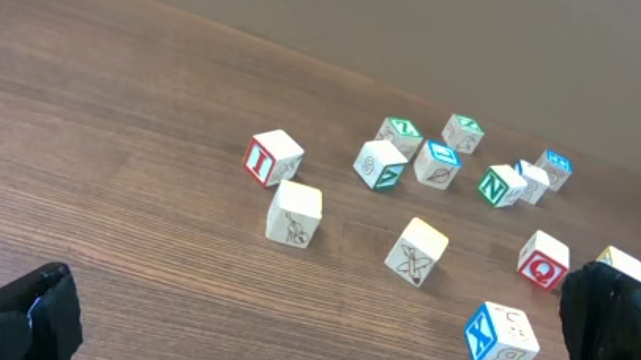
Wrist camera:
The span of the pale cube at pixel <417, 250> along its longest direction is 4.2 centimeters.
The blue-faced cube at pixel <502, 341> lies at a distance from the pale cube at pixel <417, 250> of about 7.7 centimeters.
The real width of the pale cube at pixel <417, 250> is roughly 3.0 centimeters.
